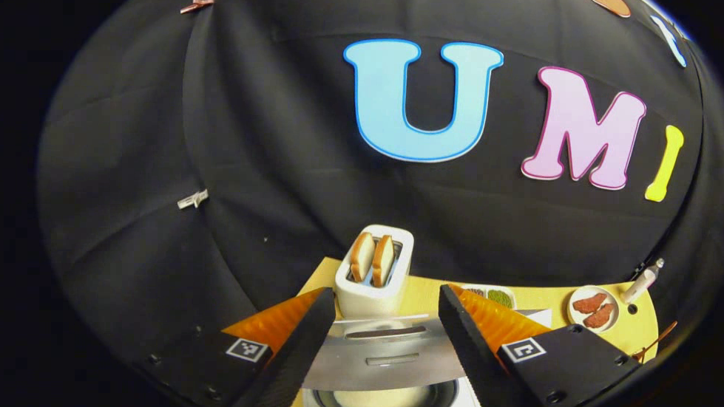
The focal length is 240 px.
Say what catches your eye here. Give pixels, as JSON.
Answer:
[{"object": "open rice cooker", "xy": [390, 404]}]

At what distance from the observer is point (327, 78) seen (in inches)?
18.05

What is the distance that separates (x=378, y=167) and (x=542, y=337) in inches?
19.99

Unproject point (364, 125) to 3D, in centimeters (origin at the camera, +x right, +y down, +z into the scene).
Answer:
(0.3, -19.5, 49.3)

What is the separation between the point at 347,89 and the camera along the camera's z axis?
46.1 centimetres

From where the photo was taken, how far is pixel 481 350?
7.2 cm

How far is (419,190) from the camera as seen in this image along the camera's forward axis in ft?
1.772

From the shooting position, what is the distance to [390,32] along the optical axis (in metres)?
0.366

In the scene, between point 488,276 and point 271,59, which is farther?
point 488,276

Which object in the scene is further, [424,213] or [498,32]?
[424,213]

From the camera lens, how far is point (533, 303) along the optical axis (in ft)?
1.526

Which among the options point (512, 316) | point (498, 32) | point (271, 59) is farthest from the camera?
point (271, 59)

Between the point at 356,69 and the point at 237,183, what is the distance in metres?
0.496

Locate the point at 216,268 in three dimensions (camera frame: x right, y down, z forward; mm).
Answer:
(-529, 271, 710)

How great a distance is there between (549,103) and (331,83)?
0.482 meters

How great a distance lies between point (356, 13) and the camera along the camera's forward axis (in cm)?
35.5

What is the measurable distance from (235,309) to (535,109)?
1220mm

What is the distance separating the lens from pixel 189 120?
51.6cm
